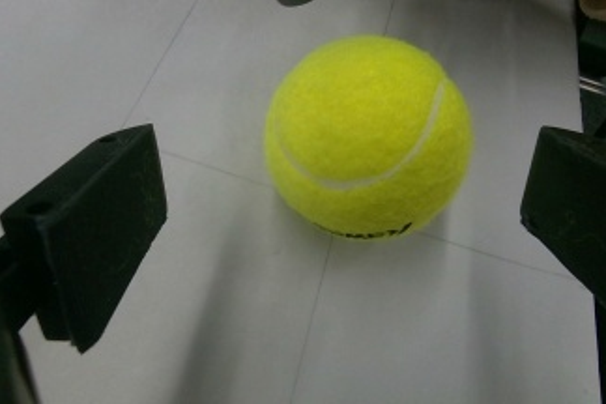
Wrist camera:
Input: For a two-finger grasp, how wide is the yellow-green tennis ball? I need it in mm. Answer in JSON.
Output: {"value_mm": 62}
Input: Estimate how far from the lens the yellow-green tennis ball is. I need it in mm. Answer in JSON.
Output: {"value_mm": 107}
